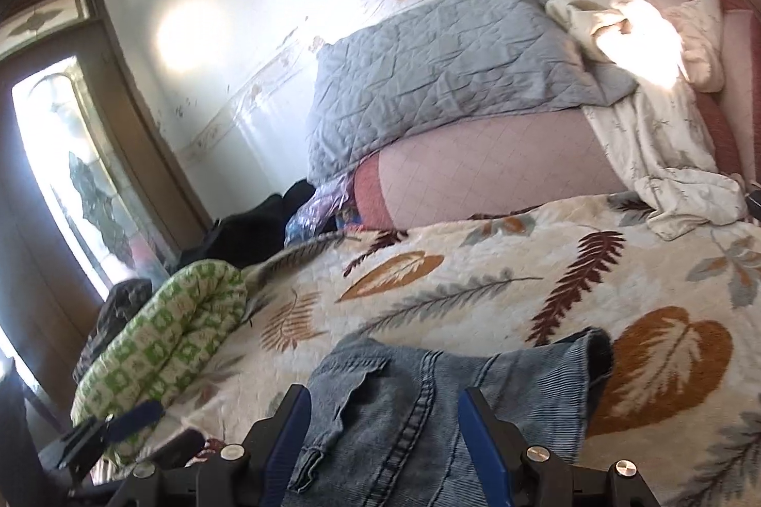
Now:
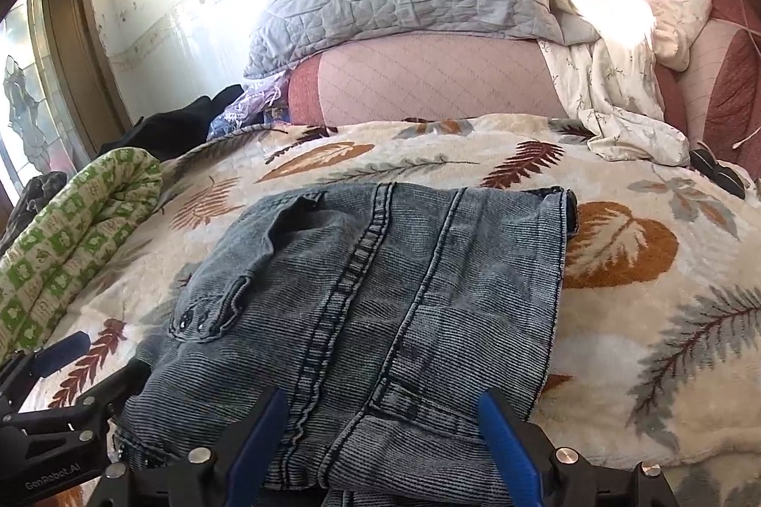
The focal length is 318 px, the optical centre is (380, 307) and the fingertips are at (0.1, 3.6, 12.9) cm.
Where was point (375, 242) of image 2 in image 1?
[422, 418]
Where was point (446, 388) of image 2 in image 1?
out of view
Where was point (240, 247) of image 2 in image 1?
[319, 409]
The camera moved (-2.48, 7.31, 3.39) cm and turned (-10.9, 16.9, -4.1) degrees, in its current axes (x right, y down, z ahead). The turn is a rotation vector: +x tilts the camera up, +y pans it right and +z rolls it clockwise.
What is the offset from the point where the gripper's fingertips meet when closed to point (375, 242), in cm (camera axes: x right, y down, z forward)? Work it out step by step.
In image 1: (422, 418)
Lens distortion: too large to triangulate
Estimated depth ≈ 15.5 cm
Right of the camera = (x - centre x) × depth / focal length = (375 - 380) × 15.5 / 318 = -0.2 cm
Down from the camera = (y - centre y) × depth / focal length = (242 - 307) × 15.5 / 318 = -3.2 cm
Offset = (right, down, depth) - fingertips = (-0.2, -3.2, 15.5) - (0.1, 3.6, 12.9) = (-0.3, -6.8, 2.6) cm
Would closing now pinch that exact spot? no
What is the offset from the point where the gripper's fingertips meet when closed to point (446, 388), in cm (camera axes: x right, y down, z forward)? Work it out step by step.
In image 1: out of view, so can't triangulate
Estimated depth ≈ 11.1 cm
Right of the camera = (x - centre x) × depth / focal length = (446 - 380) × 11.1 / 318 = 2.3 cm
Down from the camera = (y - centre y) × depth / focal length = (388 - 307) × 11.1 / 318 = 2.8 cm
Offset = (right, down, depth) - fingertips = (2.3, 2.8, 11.1) - (0.1, 3.6, 12.9) = (2.2, -0.8, -1.8) cm
Would closing now pinch that exact spot? maybe
